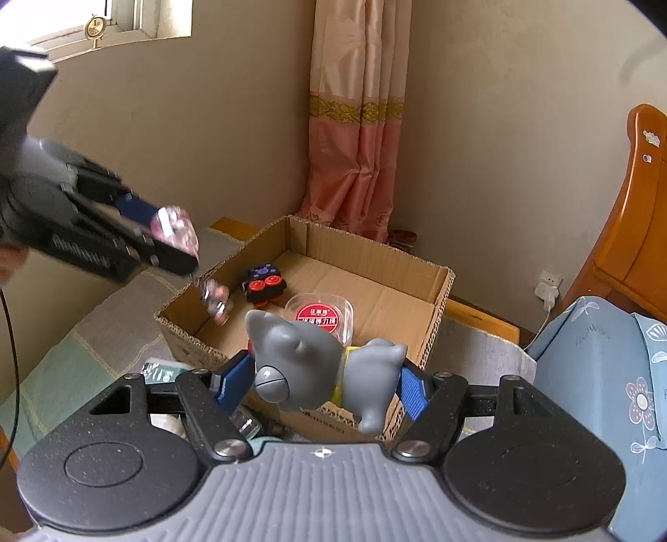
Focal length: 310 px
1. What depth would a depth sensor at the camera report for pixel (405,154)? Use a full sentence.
The camera is separated from pixel (405,154) by 37.8 inches.
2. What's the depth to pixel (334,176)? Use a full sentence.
The estimated depth of pixel (334,176) from the camera is 31.3 inches.
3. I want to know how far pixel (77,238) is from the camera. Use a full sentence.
The camera depth at pixel (77,238) is 4.5 inches.
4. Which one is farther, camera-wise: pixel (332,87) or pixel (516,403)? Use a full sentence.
From the camera's viewpoint, the farther of pixel (332,87) and pixel (516,403) is pixel (332,87).
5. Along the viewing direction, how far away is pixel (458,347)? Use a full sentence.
Judging by eye, pixel (458,347) is 14.8 inches from the camera.
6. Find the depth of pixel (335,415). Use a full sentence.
Measured from the camera, pixel (335,415) is 8.7 inches away.
